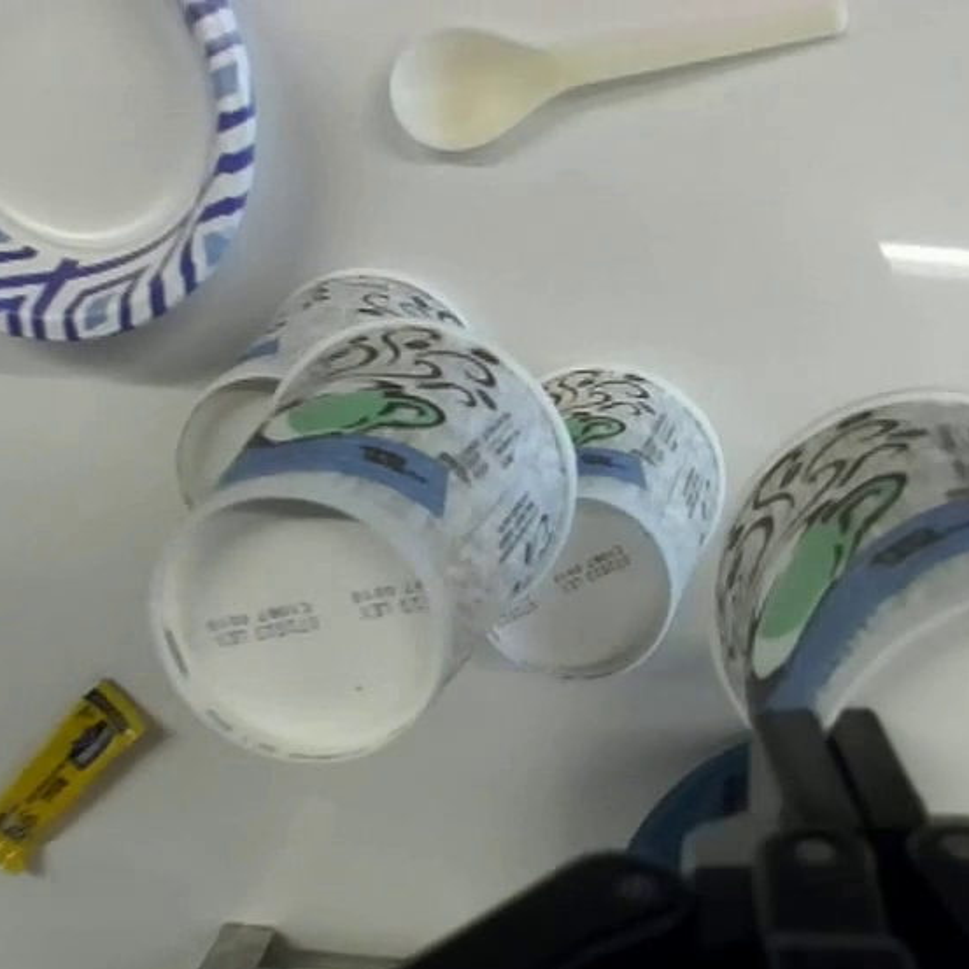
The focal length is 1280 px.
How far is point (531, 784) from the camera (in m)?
0.536
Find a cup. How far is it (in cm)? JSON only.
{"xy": [377, 531], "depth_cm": 24.3}
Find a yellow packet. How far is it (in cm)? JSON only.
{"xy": [104, 724], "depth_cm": 53.2}
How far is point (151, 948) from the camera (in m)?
0.588
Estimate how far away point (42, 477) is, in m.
0.499
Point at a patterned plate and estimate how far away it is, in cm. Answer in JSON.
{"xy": [34, 291], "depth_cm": 44.0}
